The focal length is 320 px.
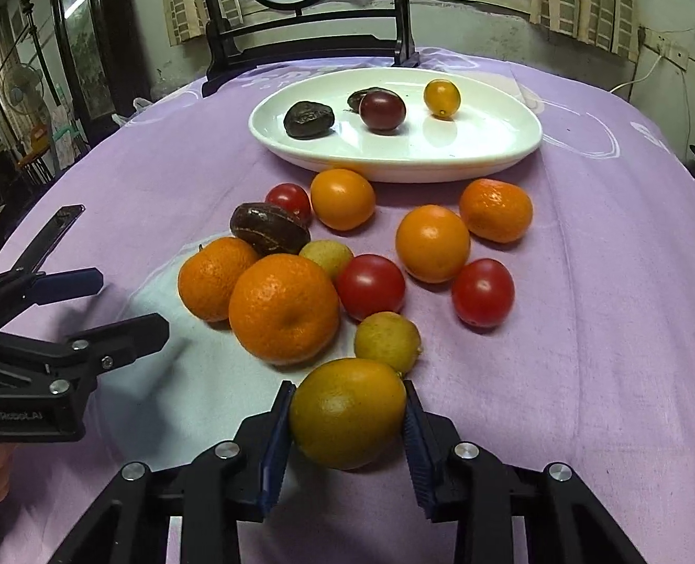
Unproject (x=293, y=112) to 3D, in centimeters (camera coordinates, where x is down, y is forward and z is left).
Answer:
(-15.1, 25.6, 4.7)

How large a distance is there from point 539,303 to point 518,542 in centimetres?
11.3

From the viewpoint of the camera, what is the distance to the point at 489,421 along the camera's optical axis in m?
0.112

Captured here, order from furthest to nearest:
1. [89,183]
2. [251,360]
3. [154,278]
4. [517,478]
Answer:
1. [89,183]
2. [154,278]
3. [251,360]
4. [517,478]

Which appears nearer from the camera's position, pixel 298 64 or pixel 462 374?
pixel 462 374

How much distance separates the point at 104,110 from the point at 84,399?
1.834m

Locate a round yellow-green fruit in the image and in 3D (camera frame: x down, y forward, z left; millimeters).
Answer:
[348,412], at (38, 90, 0)

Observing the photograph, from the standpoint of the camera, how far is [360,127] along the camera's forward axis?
0.882ft

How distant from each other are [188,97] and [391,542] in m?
0.658

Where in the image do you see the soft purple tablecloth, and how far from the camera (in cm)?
[608,370], 11.4 cm

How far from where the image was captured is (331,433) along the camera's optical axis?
0.089m

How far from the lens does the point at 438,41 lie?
81.3 centimetres

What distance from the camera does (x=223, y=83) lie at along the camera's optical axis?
497 mm

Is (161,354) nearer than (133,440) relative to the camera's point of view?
No

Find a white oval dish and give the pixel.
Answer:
(476, 155)

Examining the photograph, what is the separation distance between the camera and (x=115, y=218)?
0.788 feet

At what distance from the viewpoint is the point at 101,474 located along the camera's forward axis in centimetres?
10.3

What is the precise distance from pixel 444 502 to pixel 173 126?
493 mm

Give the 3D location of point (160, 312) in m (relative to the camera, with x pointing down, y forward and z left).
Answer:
(0.016, 0.164, 0.109)

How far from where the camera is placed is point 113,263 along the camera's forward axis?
0.199m
